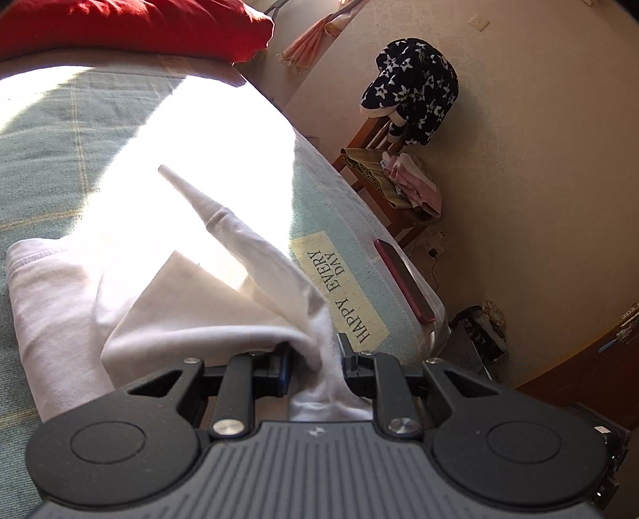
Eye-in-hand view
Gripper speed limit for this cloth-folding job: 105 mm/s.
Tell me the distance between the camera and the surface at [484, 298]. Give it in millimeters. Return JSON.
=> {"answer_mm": 1223}
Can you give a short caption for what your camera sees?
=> A gripper handles a white cloth on a sunlit bed, with a wooden chair holding clothes beside it.
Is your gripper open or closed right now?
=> It looks closed or nearly closed, with white cloth held between its fingers.
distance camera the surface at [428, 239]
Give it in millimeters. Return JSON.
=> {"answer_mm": 1318}
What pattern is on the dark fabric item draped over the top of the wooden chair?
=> It has a pattern of white star-like shapes on a dark background.
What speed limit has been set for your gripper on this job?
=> The gripper speed limit is set to 105 mm/s.
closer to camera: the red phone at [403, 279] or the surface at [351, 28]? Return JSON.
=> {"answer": "red phone at [403, 279]"}
